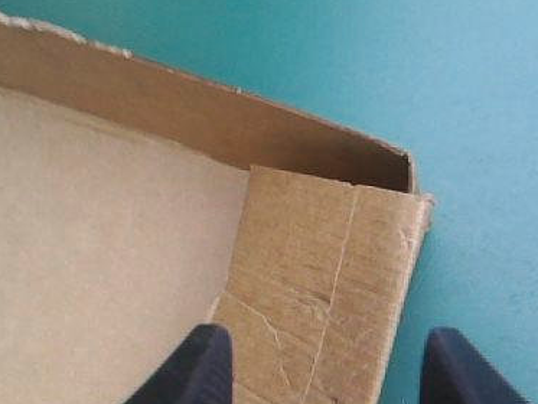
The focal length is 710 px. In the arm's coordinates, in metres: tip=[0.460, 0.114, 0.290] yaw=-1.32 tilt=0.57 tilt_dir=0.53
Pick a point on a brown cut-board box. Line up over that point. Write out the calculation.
Brown cut-board box: pixel (98, 201)
Going straight down, the gripper lands at: (375, 355)
Gap right in the picture ≈ -0.151 m
Gap up in the picture ≈ 0.069 m
Picture right, in the arm's axes = (cos(yaw), sin(yaw)) = (cos(-1.32), sin(-1.32)) = (0.248, -0.969)
Picture up, in the arm's axes = (-sin(yaw), cos(yaw)) = (0.969, 0.248)
Move = gap right × picture right + gap up × picture up = -0.151 × (0.248, -0.969) + 0.069 × (0.969, 0.248) = (0.029, 0.163) m
New position = tip + move = (0.460, 0.114) + (0.029, 0.163) = (0.489, 0.277) m
Distance to move = √(0.029² + 0.163²) = 0.166 m
Already lined up (within 0.02 m)? 0.166 ≥ 0.02, so no
